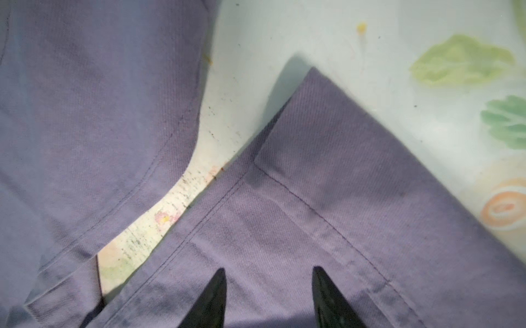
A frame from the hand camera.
The cloth at (326, 196) lies roughly fifty-seven millimetres from the fingertips.
